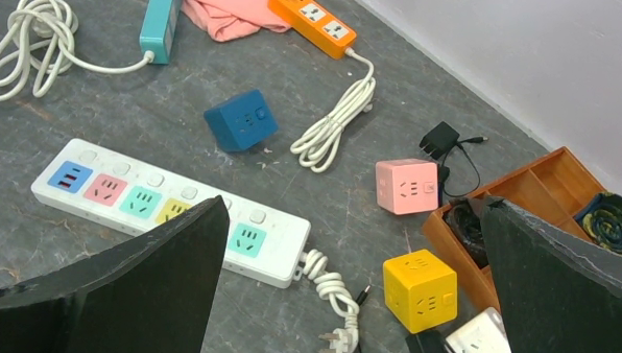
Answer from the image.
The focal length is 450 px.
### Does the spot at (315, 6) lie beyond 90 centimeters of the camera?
no

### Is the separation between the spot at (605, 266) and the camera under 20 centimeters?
yes

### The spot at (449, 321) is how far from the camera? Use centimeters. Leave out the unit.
51.9

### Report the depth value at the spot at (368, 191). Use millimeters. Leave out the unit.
601

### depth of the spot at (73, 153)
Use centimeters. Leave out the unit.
54.6

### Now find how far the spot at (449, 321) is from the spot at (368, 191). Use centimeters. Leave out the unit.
18.9

